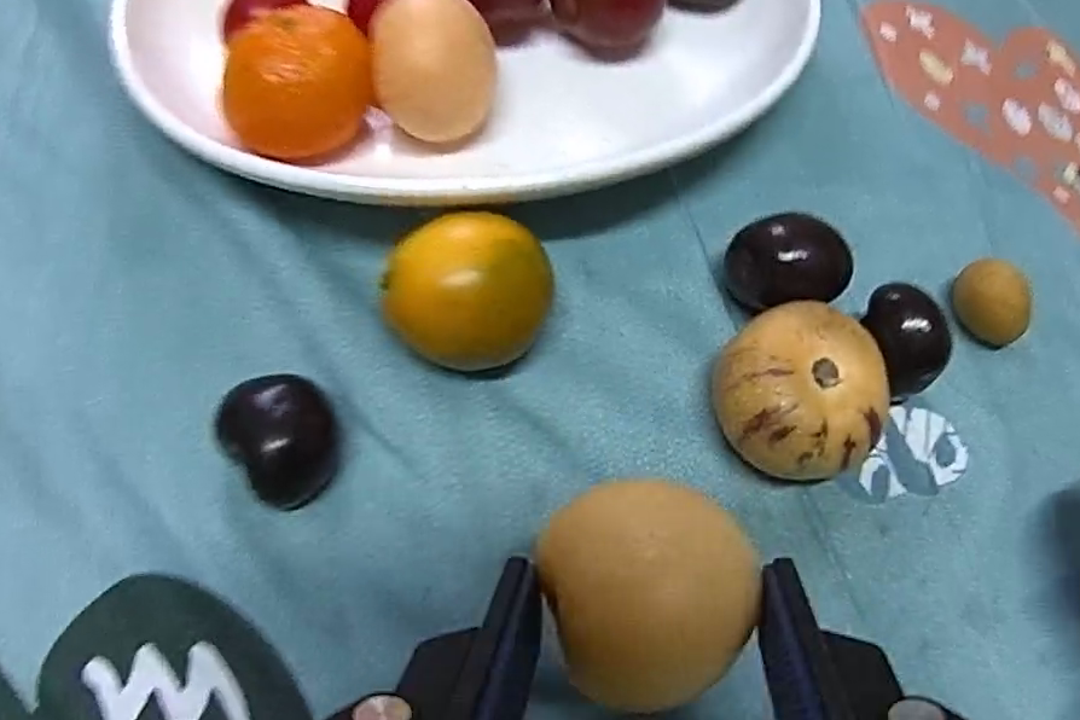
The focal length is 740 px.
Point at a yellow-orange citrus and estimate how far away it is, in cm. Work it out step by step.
Location: (468, 290)
Endpoints: (382, 292), (553, 292)
Size in pixels = 553 - 382 = 171 px
Physical size ≈ 4.1 cm
Depth = focal length * physical size / size in pixels = 740 * 4.1 / 171 = 17.7 cm
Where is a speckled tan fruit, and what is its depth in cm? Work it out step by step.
Location: (800, 390)
Endpoints: (762, 312), (840, 474)
Size in pixels = sqrt((840 - 762)^2 + (474 - 312)^2) = 180 px
Physical size ≈ 4.4 cm
Depth = focal length * physical size / size in pixels = 740 * 4.4 / 180 = 18.1 cm
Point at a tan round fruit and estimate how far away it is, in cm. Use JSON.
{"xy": [646, 592], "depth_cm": 10.7}
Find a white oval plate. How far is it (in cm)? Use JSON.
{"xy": [707, 128], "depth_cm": 19.1}
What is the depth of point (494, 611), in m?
0.101
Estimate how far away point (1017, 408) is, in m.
0.222
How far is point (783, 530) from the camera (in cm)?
18.6
